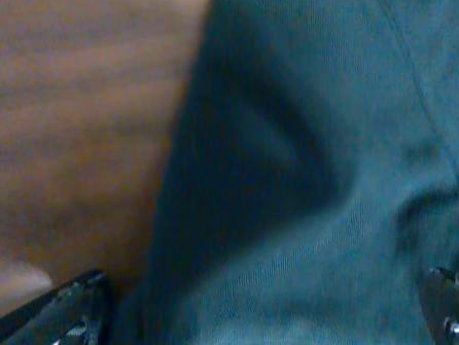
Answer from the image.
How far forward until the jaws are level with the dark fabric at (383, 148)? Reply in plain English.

The fingertips would come level with the dark fabric at (383, 148) after a forward move of 5.9 cm.

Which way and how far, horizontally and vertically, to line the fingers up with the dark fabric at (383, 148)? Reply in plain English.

Depth aside, aligning with the dark fabric at (383, 148) needs a move of 5.0 cm right and 1.8 cm up.

